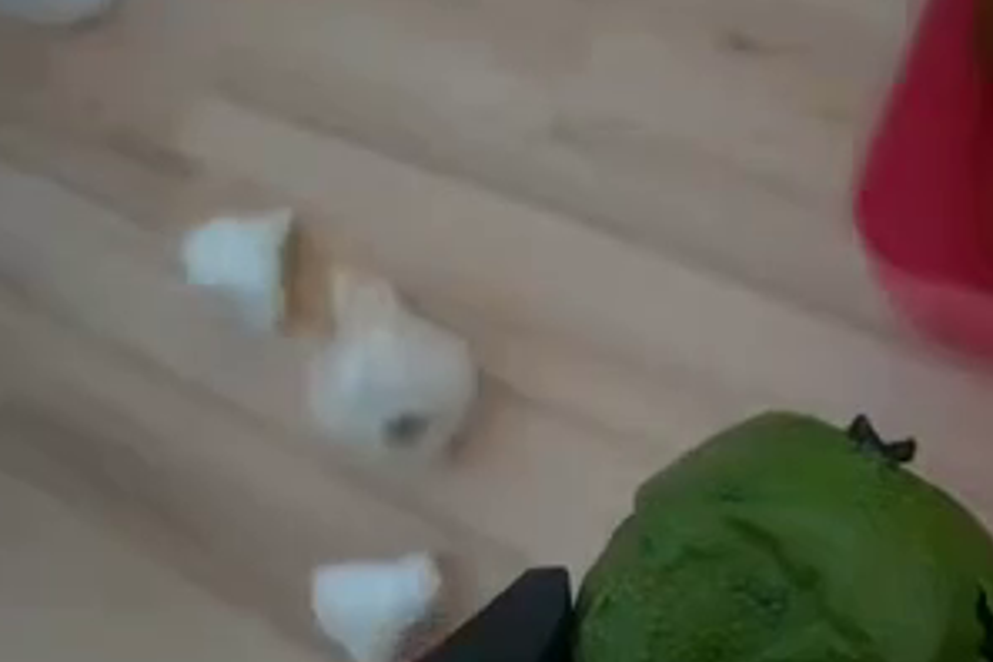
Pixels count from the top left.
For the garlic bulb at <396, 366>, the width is 4cm.
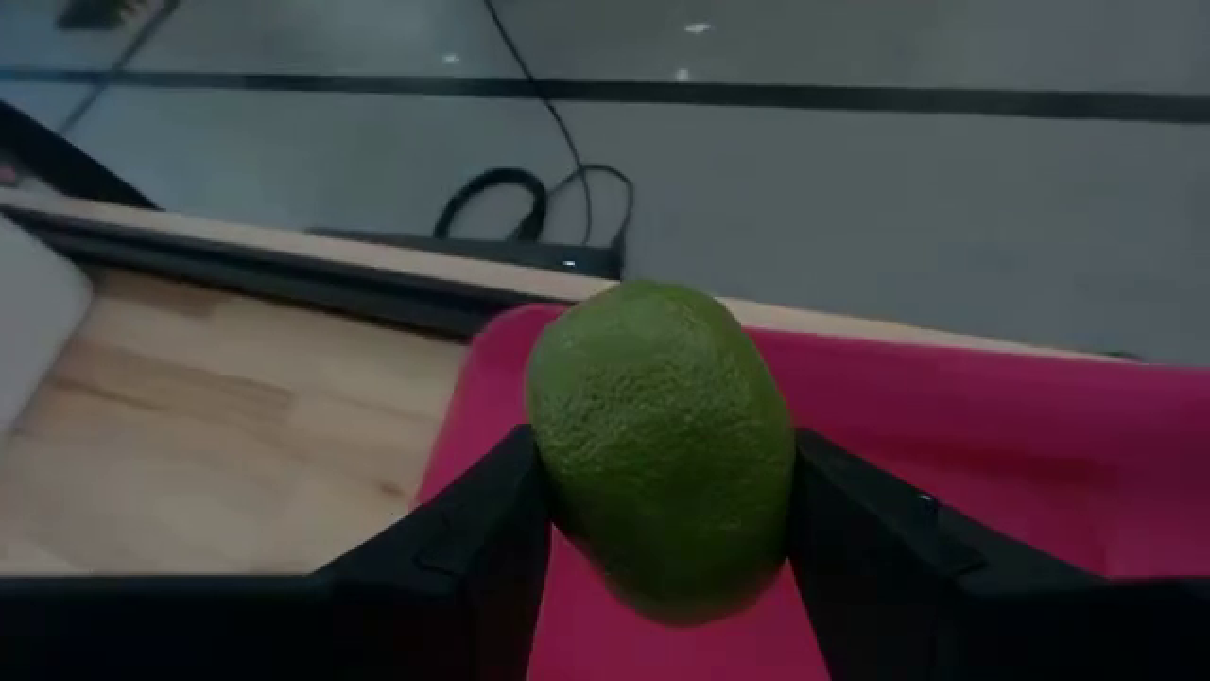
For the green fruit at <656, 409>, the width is 4cm.
